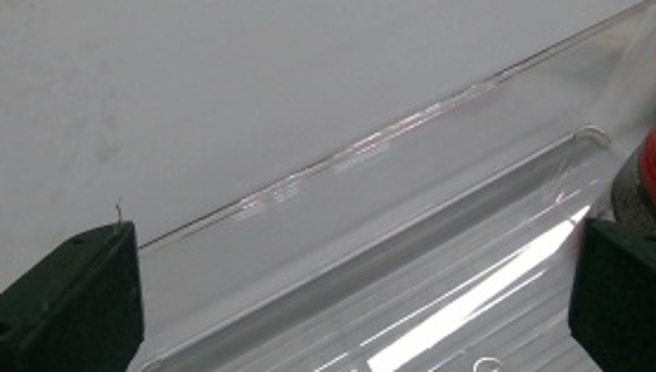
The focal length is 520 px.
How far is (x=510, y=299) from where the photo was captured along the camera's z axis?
21.9cm

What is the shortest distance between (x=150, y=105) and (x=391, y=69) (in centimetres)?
14.0

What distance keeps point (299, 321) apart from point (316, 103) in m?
0.126

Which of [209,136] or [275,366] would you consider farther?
[209,136]

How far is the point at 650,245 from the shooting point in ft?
0.272

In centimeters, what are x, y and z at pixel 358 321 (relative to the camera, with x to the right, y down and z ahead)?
(1.3, 5.7, 21.6)

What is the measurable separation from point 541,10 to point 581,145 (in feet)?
0.343

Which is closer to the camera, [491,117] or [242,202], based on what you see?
[242,202]

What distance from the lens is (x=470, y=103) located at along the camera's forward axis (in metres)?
0.284

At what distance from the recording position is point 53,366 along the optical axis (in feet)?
0.213

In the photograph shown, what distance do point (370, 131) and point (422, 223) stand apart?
6.1cm

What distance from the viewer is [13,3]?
0.350 metres

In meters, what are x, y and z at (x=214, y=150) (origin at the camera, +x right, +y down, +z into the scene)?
(-0.061, -0.019, 0.273)

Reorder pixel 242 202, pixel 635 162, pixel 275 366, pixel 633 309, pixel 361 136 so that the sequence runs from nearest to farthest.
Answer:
pixel 633 309
pixel 635 162
pixel 275 366
pixel 242 202
pixel 361 136

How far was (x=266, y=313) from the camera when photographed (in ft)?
0.720

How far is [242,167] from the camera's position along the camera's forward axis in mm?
266

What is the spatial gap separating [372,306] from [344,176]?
0.070 meters

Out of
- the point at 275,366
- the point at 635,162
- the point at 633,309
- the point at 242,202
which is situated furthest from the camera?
the point at 242,202

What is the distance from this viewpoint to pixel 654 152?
173mm

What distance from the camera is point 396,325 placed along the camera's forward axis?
21.5 cm

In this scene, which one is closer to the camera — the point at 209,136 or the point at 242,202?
the point at 242,202

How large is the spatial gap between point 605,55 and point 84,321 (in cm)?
31.1

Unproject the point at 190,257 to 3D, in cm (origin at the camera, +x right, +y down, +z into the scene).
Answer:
(-6.5, 3.3, 23.7)
